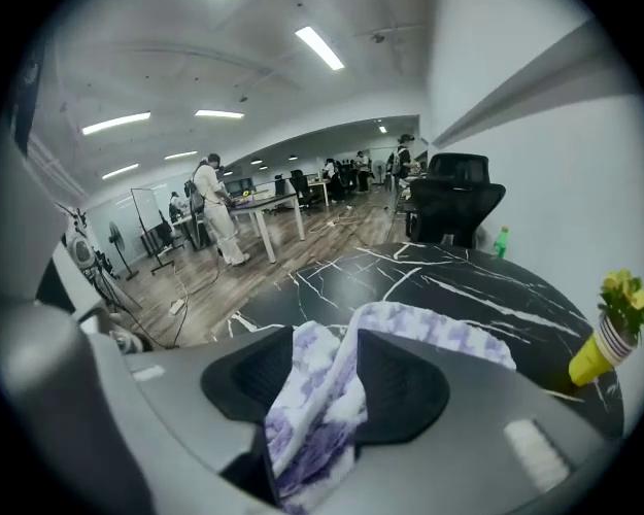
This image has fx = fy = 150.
(1) Depth-wise, which is further back, the surface at (306, 127) or the surface at (299, 309)? Format: JSON
Solution: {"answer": "surface at (306, 127)"}
(2) Out of the surface at (272, 312) and the surface at (298, 214), which is closer in? Format: JSON
Solution: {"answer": "surface at (272, 312)"}
(3) How far away from the viewer does the surface at (445, 314) sit (cm)? Round it. Format: JSON
Solution: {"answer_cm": 21}
(4) From the surface at (445, 314), how far is the surface at (298, 214) (cm)? Round it. Format: JSON
Solution: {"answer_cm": 228}
(5) Give an estimate of the distance between the surface at (383, 115) and the surface at (272, 312). Measure in cm. Round it. Format: JSON
Solution: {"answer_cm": 409}
(6) For my depth test, please say which of the surface at (383, 115) and the surface at (363, 256) is the farther object. Format: JSON
Solution: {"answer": "surface at (383, 115)"}
